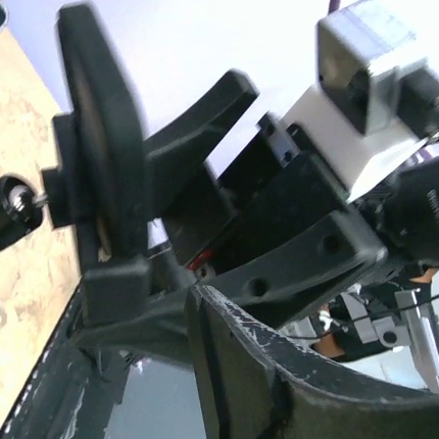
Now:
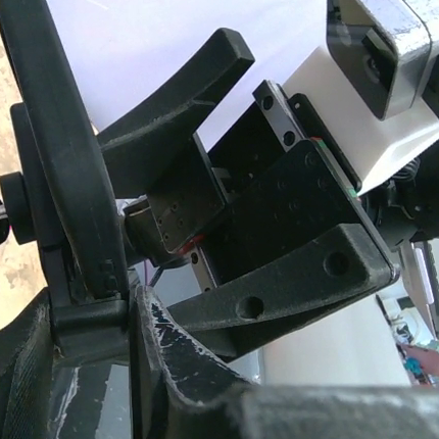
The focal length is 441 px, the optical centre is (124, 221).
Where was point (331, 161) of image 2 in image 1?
[324, 170]
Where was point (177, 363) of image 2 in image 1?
on the gripper
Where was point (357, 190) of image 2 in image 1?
[347, 196]
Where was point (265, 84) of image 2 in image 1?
[268, 115]
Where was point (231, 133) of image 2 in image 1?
[237, 160]
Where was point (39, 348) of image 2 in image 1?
on the gripper
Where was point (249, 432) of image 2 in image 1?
on the gripper
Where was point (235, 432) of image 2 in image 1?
on the gripper
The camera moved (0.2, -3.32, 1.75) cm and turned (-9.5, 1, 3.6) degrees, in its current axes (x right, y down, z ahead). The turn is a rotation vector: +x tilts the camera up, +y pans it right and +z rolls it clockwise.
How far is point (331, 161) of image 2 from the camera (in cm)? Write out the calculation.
In image 1: (324, 170)
Lens distortion: small
Corrected for the turn = (324, 170) rotated by (9.5, -1, -3.6) degrees = (316, 82)
Parallax in y = 82 - 161 = -79 px
Pixels from centre = 82 - 221 = -139 px
Depth = (focal length * move down - pixels from centre * move ahead) / parallax = (441 * (-3.32) - (-139) * 1.75) / (-79) = (-1464.12 - (-243.25)) / (-79) = -1220.87 / (-79) = 15.5 cm
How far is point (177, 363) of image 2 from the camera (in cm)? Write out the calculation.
In image 1: it moves with the camera, so can't triangulate
Estimated depth ~ 8.6 cm
